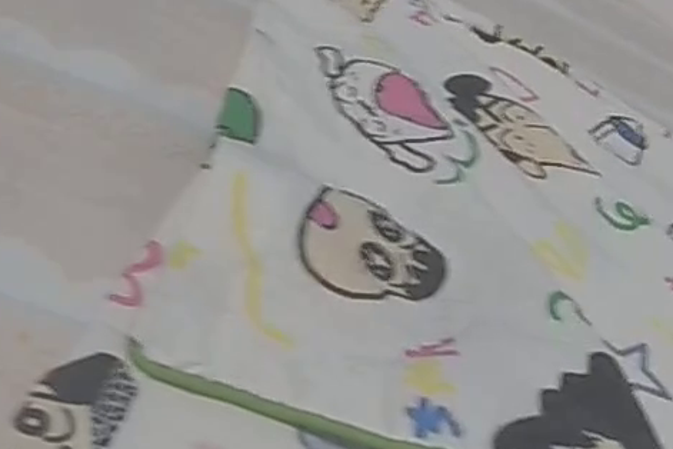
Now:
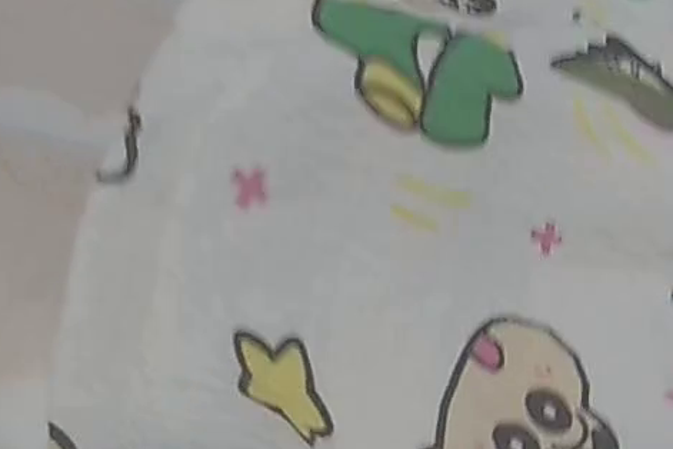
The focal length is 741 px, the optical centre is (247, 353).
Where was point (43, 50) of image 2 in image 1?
out of view
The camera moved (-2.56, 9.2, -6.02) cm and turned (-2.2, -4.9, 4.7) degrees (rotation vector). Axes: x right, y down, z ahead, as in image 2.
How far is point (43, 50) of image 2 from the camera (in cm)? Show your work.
Match in image 1: out of view, so can't triangulate
Estimated depth ≈ 17.8 cm
